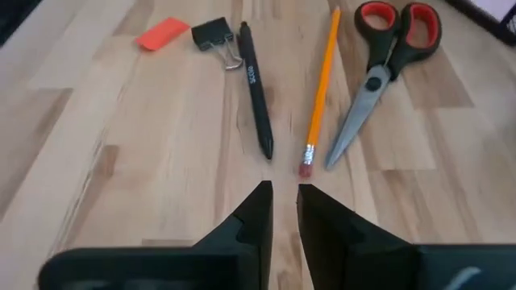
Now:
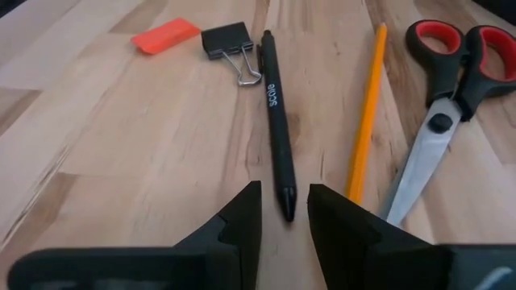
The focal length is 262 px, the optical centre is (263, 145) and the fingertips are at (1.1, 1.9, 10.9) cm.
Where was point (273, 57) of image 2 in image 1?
[250, 44]
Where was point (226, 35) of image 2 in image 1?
[211, 29]
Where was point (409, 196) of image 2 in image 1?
[348, 136]
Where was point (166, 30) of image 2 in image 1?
[161, 29]
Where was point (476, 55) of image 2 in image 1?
[405, 29]
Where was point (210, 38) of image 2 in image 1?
[199, 33]
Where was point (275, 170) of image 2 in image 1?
[257, 127]
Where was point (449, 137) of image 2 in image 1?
[379, 93]
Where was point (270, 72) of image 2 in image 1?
[249, 57]
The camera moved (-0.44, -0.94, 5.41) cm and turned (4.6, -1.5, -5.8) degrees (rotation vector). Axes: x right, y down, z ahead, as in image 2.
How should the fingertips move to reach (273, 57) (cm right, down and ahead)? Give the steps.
In image 1: (250, 44)
Lens distortion: small
With the camera's turn undone = (250, 44) rotated by (-4.6, 1.5, 5.8) degrees = (266, 67)
Parallax in y = 67 − 57 = 10 px
Pixels from centre = 67 − 145 = -78 px
Depth = (focal length × move down − pixels from centre × move ahead) ÷ parallax = (262 × (-0.94) − (-78) × 5.41) ÷ 10 = (-246.28 − (-421.98)) ÷ 10 = 175.7 ÷ 10 = 17.6 cm
Right of the camera = (x − centre x) × depth ÷ focal length = (273 − 263) × 17.6 ÷ 262 = 0.7 cm
Down from the camera = (y − centre y) × depth ÷ focal length = (57 − 145) × 17.6 ÷ 262 = -5.9 cm
From the fingertips = (right, down, depth) − fingertips = (0.7, -5.9, 17.6) − (1.1, 1.9, 10.9) = (-0.4, -7.8, 6.7) cm
If I closed now, would that point be between the fingertips? no
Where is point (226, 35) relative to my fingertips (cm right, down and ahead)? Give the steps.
In image 1: (211, 29)
Lens distortion: small
With the camera's turn undone = (211, 29) rotated by (-4.6, 1.5, 5.8) degrees = (230, 50)
Parallax in y = 50 − 35 = 15 px
Pixels from centre = 50 − 145 = -95 px
Depth = (focal length × move down − pixels from centre × move ahead) ÷ parallax = (262 × (-0.94) − (-95) × 5.41) ÷ 15 = (-246.28 − (-513.95)) ÷ 15 = 267.67 ÷ 15 = 17.8 cm
Right of the camera = (x − centre x) × depth ÷ focal length = (226 − 263) × 17.8 ÷ 262 = -2.5 cm
Down from the camera = (y − centre y) × depth ÷ focal length = (35 − 145) × 17.8 ÷ 262 = -7.5 cm
From the fingertips = (right, down, depth) − fingertips = (-2.5, -7.5, 17.8) − (1.1, 1.9, 10.9) = (-3.6, -9.4, 6.9) cm
If I closed now, would that point be between the fingertips? no
